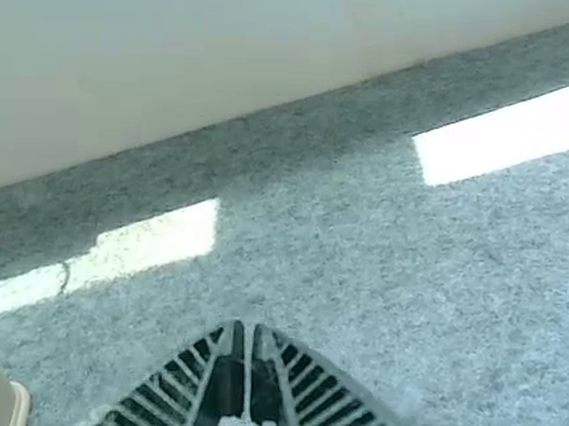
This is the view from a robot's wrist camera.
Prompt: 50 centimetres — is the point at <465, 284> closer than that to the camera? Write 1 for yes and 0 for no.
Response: 1

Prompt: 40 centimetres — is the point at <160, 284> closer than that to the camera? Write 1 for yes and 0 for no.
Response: 1

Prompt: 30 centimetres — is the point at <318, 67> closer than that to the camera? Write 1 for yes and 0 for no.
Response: 0

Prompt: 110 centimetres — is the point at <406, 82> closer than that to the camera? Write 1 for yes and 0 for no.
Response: 1

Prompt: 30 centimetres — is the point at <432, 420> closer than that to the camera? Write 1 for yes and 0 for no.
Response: 1

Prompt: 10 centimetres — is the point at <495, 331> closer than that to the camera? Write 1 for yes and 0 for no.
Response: 0

